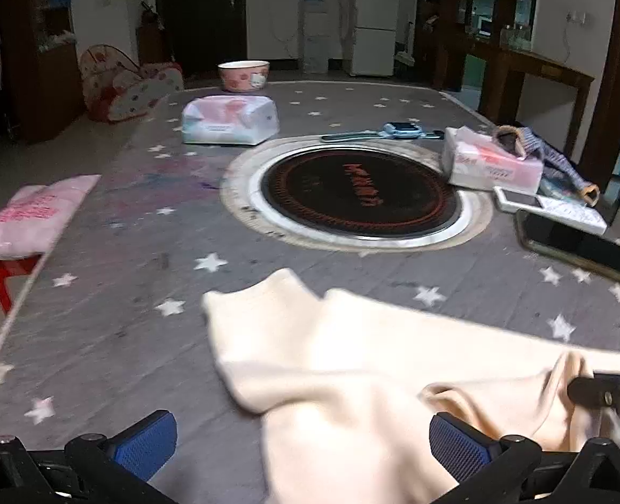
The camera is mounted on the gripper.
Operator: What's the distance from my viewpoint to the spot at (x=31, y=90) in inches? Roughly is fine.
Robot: 101 inches.
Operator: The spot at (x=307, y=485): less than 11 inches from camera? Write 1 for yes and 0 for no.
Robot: 1
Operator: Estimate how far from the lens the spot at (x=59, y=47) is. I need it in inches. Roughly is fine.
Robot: 110 inches.
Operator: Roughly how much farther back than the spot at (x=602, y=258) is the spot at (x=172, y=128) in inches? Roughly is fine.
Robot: 11 inches.
